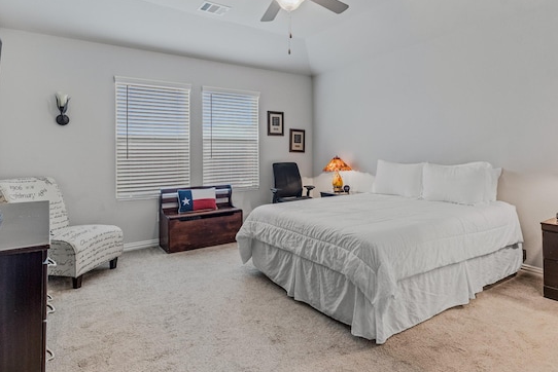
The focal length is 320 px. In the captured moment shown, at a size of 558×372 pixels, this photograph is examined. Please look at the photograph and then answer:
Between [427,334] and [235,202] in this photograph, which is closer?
[427,334]

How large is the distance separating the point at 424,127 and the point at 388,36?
130 centimetres

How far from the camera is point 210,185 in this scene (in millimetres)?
4976

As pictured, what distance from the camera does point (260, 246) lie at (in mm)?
3298

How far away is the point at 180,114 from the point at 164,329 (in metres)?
3.13

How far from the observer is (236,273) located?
3.45m

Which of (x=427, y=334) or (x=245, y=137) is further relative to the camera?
(x=245, y=137)

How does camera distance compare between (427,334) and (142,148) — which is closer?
(427,334)

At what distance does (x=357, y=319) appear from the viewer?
2.21 metres

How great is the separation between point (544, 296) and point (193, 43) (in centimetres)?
474

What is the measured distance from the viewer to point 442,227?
255cm

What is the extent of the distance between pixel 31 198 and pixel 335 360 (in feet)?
11.0

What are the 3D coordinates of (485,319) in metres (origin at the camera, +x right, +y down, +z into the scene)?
(1.55, 1.00, 2.49)

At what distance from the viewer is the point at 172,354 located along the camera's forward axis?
208 centimetres

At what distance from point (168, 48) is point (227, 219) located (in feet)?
8.17

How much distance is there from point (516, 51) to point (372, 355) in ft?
11.1

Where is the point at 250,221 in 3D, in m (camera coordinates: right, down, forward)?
(-0.29, 0.36, 3.33)

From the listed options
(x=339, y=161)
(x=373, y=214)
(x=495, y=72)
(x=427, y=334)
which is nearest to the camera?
(x=427, y=334)

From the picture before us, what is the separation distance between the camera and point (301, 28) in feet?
14.4

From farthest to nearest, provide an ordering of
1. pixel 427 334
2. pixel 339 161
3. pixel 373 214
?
pixel 339 161 → pixel 373 214 → pixel 427 334

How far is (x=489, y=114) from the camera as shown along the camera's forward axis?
3609 mm

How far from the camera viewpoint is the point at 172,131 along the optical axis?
460 centimetres

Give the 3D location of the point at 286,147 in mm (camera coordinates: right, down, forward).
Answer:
(135, -695, 5758)
